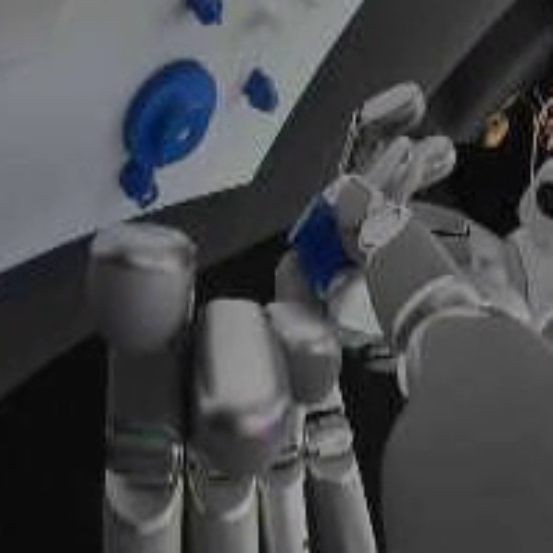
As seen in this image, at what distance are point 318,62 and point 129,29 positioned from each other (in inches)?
7.42

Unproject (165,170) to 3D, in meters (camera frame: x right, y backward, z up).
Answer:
(-0.081, -0.269, 0.061)

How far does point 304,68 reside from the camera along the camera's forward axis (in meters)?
0.305

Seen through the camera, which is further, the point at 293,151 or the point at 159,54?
the point at 293,151

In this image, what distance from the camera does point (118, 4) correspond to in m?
0.150

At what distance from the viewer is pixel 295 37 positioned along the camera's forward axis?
26.3 centimetres

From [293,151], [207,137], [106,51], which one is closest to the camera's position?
[106,51]

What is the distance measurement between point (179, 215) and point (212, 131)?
0.085m

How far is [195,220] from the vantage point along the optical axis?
1.223ft

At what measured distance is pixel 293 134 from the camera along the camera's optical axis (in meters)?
0.398

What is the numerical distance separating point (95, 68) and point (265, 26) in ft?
0.368

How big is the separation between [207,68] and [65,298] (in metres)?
0.174

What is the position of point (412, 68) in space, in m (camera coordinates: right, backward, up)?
(0.178, -0.484, 0.243)

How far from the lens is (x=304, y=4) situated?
0.239 m

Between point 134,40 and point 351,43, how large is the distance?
22.4 cm

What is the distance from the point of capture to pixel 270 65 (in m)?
0.270

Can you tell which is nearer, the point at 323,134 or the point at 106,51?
the point at 106,51

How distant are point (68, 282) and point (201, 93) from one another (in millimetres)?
150

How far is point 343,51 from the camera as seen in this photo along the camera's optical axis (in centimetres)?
33.2

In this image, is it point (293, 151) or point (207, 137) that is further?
point (293, 151)

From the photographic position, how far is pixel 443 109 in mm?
1352

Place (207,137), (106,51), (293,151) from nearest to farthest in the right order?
(106,51) → (207,137) → (293,151)

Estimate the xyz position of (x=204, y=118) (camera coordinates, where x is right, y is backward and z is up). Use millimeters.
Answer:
(-46, -228, 78)
